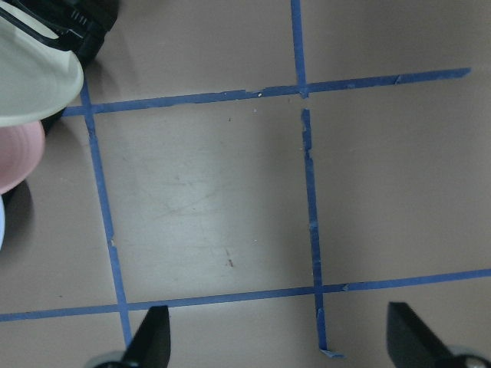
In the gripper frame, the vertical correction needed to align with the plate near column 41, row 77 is 14.2 cm up.
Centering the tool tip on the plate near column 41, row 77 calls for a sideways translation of 21.1 cm to the left.
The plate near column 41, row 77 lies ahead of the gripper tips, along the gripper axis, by 19.6 cm.
